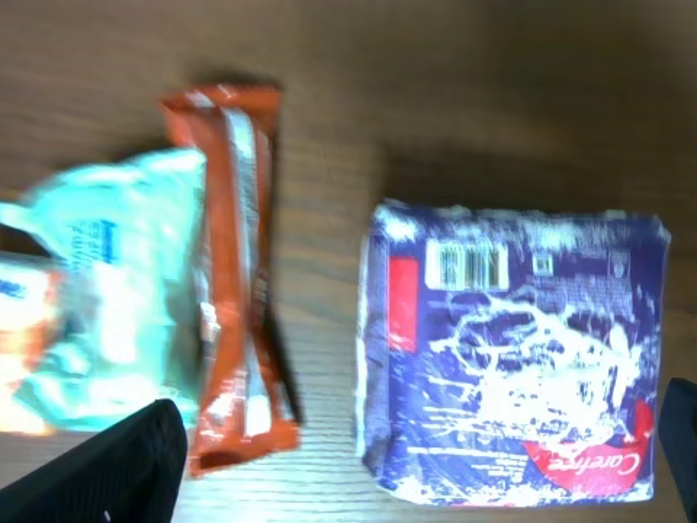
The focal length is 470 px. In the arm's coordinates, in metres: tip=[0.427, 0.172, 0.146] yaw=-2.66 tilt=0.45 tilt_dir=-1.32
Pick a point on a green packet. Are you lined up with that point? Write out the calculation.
Green packet: at (112, 215)
Where the gripper would land: (384, 346)
Gap right in the picture ~ -0.109 m
Gap up in the picture ~ 0.053 m
Picture right, in the arm's axes = (cos(yaw), sin(yaw)) = (cos(-2.66), sin(-2.66)) = (-0.886, -0.463)
Picture up, in the arm's axes = (-sin(yaw), cos(yaw)) = (0.463, -0.886)
Move = gap right * picture right + gap up * picture up = -0.109 * (-0.886, -0.463) + 0.053 * (0.463, -0.886) = (0.121, 0.004) m
Goal = tip + move = (0.427, 0.172) + (0.121, 0.004) = (0.548, 0.176) m
Length of the move = sqrt(0.121**2 + 0.004**2) = 0.121 m
Lined up (within 0.02 m)? 0.121 >= 0.02, so no
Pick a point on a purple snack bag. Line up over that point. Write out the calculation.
Purple snack bag: at (511, 297)
Where the gripper would land: (384, 346)
Gap right in the picture ~ 0.049 m
Gap up in the picture ~ 0.021 m
Picture right, in the arm's axes = (cos(yaw), sin(yaw)) = (cos(-2.66), sin(-2.66)) = (-0.886, -0.463)
Picture up, in the arm's axes = (-sin(yaw), cos(yaw)) = (0.463, -0.886)
Move = gap right * picture right + gap up * picture up = 0.049 * (-0.886, -0.463) + 0.021 * (0.463, -0.886) = (-0.034, -0.041) m
Goal = tip + move = (0.427, 0.172) + (-0.034, -0.041) = (0.393, 0.131) m
Length of the move = sqrt((-0.034)**2 + (-0.041)**2) = 0.053 m
Lined up to begin with (within 0.02 m)? 0.053 >= 0.02, so no
